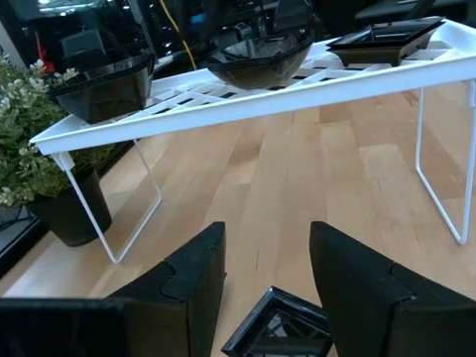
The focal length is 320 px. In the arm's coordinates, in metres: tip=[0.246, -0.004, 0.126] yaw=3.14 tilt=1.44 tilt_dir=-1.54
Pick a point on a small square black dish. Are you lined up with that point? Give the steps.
Small square black dish: pixel (384, 43)
Going straight down, the gripper lands: below the picture
Error right in the picture ≈ 0.105 m
Error up in the picture ≈ 0.165 m
Picture right, in the arm's axes = (cos(yaw), sin(yaw)) = (cos(3.14), sin(3.14)) = (-1.000, 0.002)
Picture up, in the arm's axes = (-sin(yaw), cos(yaw)) = (-0.002, -1.000)
Move = error right × picture right + error up × picture up = 0.105 × (-1.000, 0.002) + 0.165 × (-0.002, -1.000) = (-0.105, -0.165) m
New position = tip + move = (0.246, -0.004) + (-0.105, -0.165) = (0.141, -0.169) m
Length of the move = √((-0.105)² + (-0.165)²) = 0.196 m
Lined up (within 0.02 m)? 0.196 ≥ 0.02, so no
